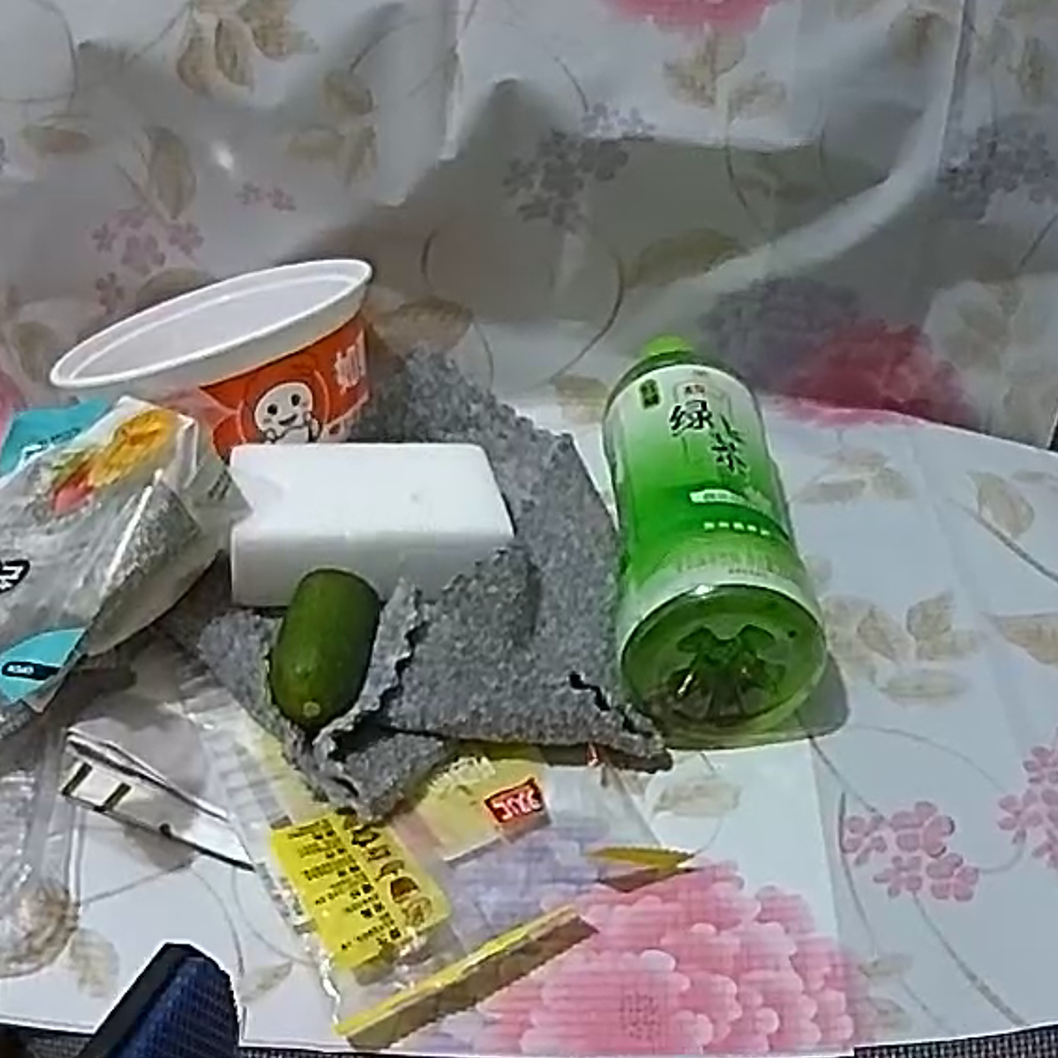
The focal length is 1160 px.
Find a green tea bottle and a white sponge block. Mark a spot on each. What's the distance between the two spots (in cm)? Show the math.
Green tea bottle: at (714, 544), depth ≈ 35.7 cm
White sponge block: at (369, 520), depth ≈ 38.8 cm
Gap across the image ≈ 11.9 cm
Depth gap = 38.8 - 35.7 = 3.1 cm
Straight-line distance = √(gap across the image² + depth gap²) = √(11.9² + 3.1²) = 12.3 cm
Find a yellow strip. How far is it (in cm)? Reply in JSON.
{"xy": [470, 971], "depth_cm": 30.4}
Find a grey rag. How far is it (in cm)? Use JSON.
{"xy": [488, 655], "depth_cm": 36.4}
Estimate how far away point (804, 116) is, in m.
0.46
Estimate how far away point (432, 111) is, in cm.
44.8
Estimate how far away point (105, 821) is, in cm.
33.5
